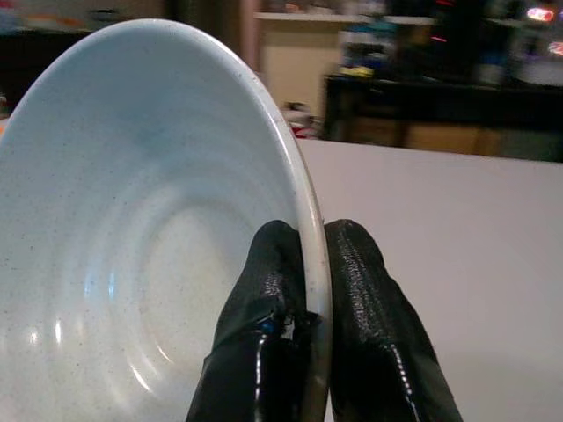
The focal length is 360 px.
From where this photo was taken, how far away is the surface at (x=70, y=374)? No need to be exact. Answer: It's about 14 centimetres away.
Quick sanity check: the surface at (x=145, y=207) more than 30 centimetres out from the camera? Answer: No
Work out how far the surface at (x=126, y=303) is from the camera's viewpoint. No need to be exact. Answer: Its depth is about 15 centimetres.
